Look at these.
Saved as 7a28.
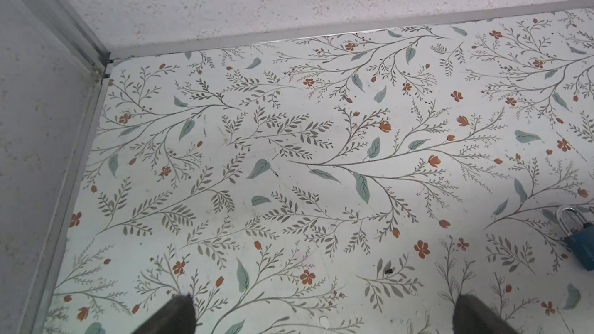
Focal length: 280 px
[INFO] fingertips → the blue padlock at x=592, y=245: 0.347 m
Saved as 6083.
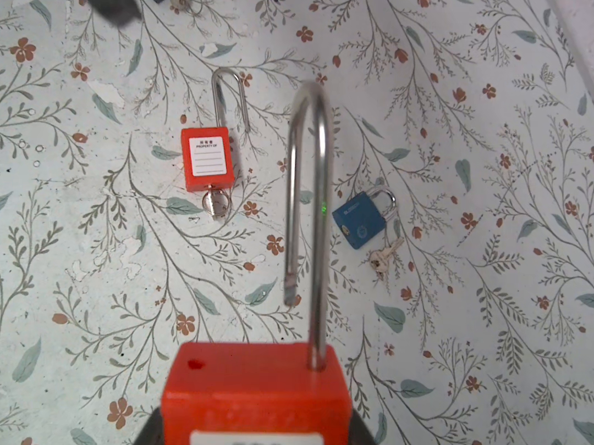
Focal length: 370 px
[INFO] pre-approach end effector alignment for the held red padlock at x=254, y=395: Right by 0.001 m / up by 0.026 m
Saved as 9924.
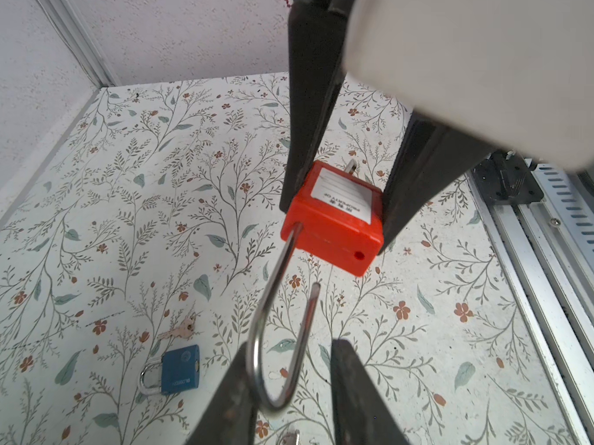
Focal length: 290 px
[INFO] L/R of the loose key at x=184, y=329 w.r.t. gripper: Left
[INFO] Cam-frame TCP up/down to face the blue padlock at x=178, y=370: Down
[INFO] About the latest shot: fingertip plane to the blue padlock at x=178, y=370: 0.128 m
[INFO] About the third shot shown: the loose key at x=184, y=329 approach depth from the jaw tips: 0.170 m
